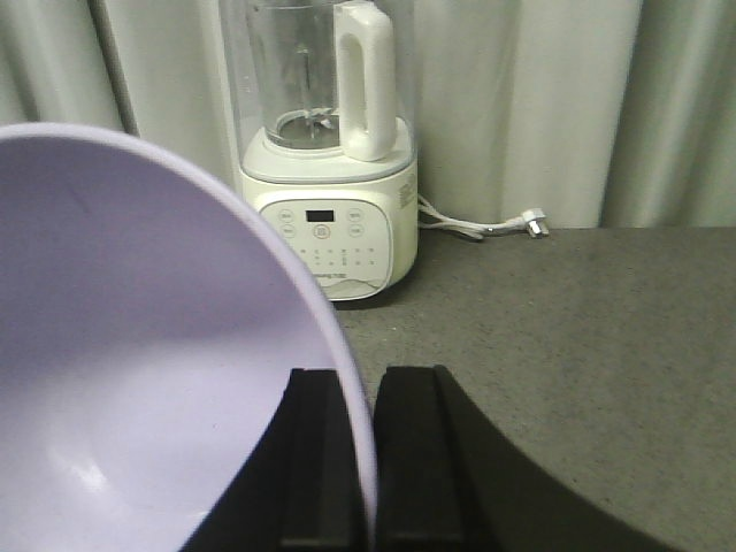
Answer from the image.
Comparing the spot at pixel (x=676, y=430) and the bowl @ (x=151, y=345), the more distant object is the spot at pixel (x=676, y=430).
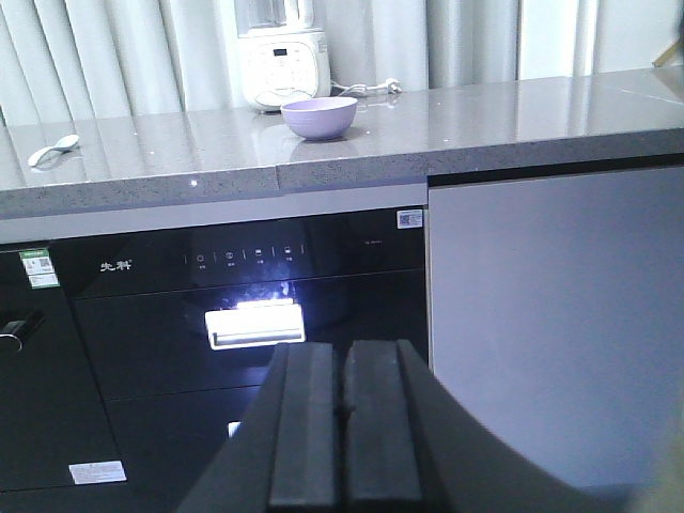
Comparing the pale spoon @ (x=68, y=141) and the lavender bowl @ (x=319, y=117), the more distant object is the pale spoon.
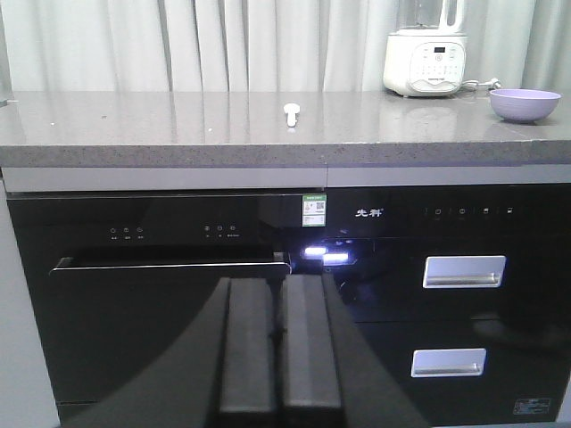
Comparing the lavender bowl @ (x=525, y=104) and the spot at pixel (x=149, y=21), the more distant object is the spot at pixel (x=149, y=21).
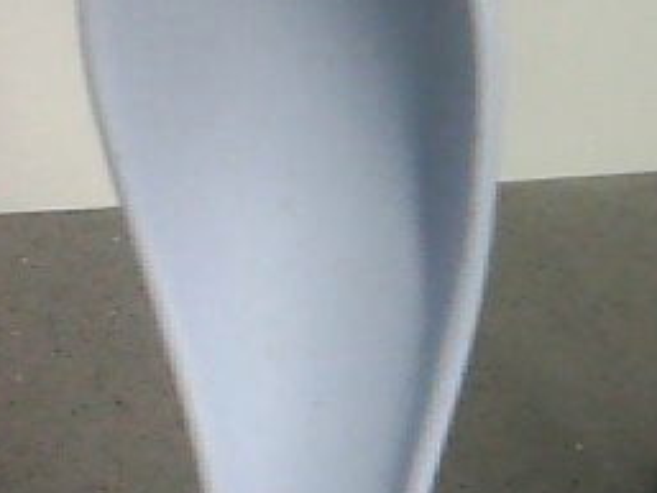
Comparing the spoon @ (x=300, y=279) and the spot at pixel (x=512, y=438), the more distant object is the spot at pixel (x=512, y=438).
